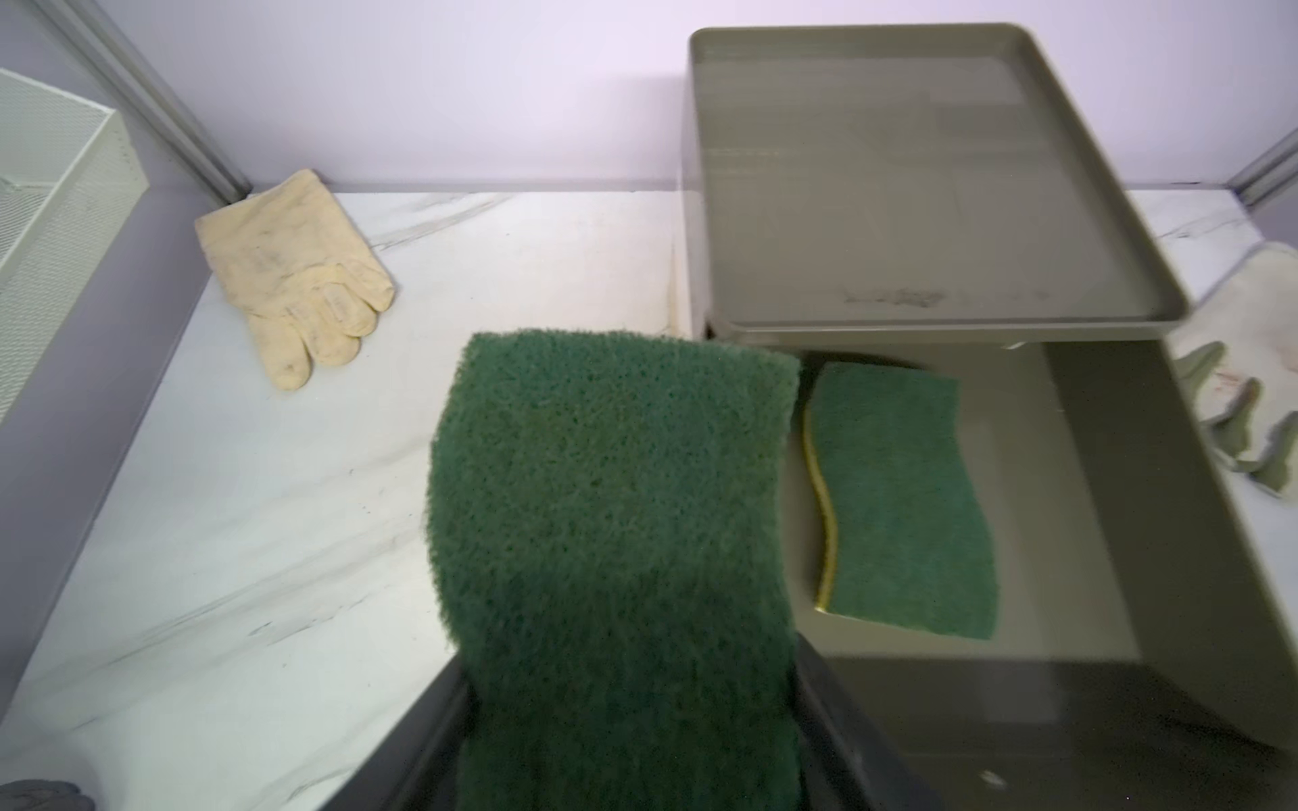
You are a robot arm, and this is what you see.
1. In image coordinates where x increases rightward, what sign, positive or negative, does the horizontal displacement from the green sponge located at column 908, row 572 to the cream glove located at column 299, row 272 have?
negative
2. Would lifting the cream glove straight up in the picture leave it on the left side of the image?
yes
